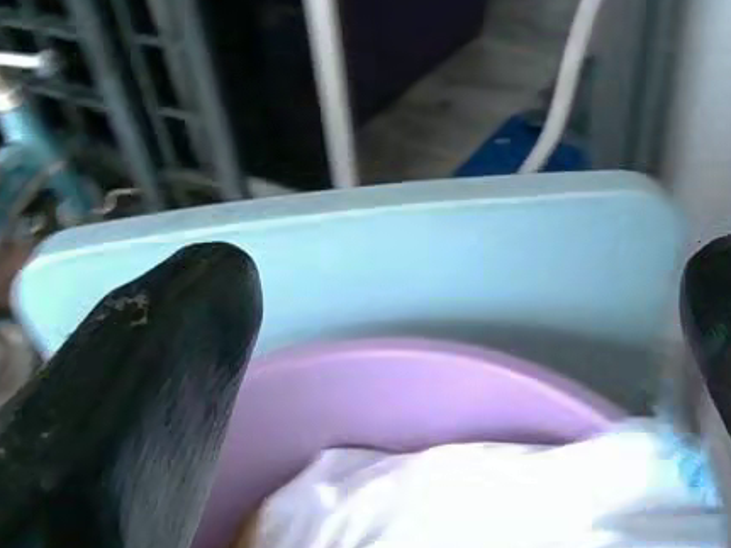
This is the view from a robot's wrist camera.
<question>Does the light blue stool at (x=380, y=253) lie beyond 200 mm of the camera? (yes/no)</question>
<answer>Yes.</answer>
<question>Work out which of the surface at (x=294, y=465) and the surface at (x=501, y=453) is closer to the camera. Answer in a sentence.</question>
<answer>The surface at (x=501, y=453) sits closer.</answer>
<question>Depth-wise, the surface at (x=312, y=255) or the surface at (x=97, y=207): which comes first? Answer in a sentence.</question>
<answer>Pretty sure it's the surface at (x=312, y=255).</answer>
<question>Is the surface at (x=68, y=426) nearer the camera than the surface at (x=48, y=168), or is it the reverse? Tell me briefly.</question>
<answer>the surface at (x=68, y=426)</answer>
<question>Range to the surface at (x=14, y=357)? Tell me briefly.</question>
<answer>1096 mm, roughly.</answer>
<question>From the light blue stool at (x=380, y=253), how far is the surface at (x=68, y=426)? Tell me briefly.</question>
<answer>Roughly 327 mm in a straight line.</answer>
